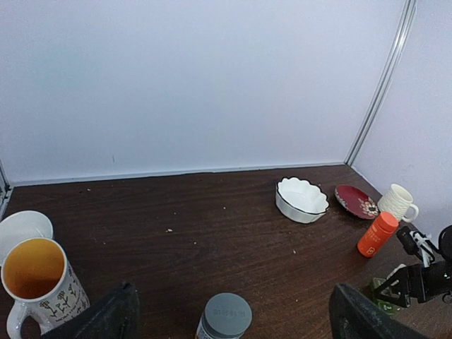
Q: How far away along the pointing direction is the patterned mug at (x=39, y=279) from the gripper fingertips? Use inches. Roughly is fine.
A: Still 3 in.
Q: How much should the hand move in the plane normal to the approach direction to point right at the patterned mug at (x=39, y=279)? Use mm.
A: The gripper should go 264 mm left and 135 mm down.
